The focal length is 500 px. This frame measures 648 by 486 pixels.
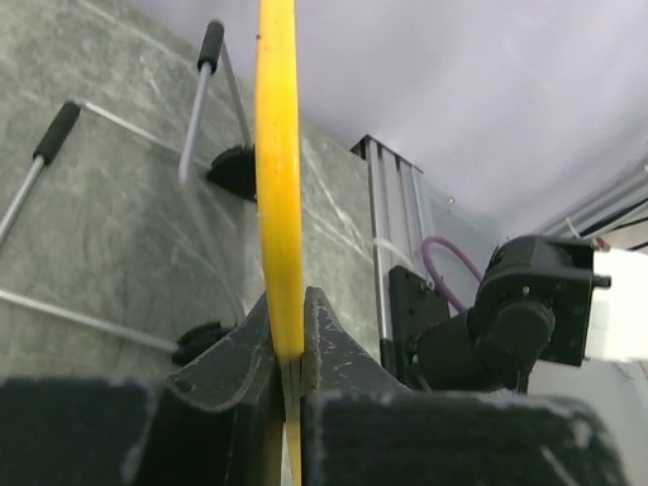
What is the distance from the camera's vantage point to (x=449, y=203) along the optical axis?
0.62m

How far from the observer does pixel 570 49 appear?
0.51 meters

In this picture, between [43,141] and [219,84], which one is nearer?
[43,141]

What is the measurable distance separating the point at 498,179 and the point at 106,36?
472 mm

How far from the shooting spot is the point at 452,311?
0.48m

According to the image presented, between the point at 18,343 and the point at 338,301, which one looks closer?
the point at 18,343

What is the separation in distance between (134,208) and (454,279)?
344mm

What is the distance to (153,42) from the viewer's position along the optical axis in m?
0.42

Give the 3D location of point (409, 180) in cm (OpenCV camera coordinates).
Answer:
(10.1, -7.4, 58.5)

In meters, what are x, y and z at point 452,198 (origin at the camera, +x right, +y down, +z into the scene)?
(0.164, -0.058, 0.636)

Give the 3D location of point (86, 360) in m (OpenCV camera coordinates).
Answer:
(-0.117, 0.058, 0.241)

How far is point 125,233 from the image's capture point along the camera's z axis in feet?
0.97

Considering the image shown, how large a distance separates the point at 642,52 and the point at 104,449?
63.0 cm

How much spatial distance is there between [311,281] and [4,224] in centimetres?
20.5

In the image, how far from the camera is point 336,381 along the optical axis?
8.1 cm

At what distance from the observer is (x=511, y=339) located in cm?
31.1

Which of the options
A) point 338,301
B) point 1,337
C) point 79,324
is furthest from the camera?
point 338,301

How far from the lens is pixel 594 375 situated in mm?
634

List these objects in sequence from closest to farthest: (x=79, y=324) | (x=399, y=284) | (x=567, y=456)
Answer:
(x=567, y=456) → (x=79, y=324) → (x=399, y=284)

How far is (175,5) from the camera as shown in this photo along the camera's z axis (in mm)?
452

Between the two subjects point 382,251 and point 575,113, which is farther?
point 575,113

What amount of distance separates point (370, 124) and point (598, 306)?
34.5 cm

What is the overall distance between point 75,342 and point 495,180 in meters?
0.54
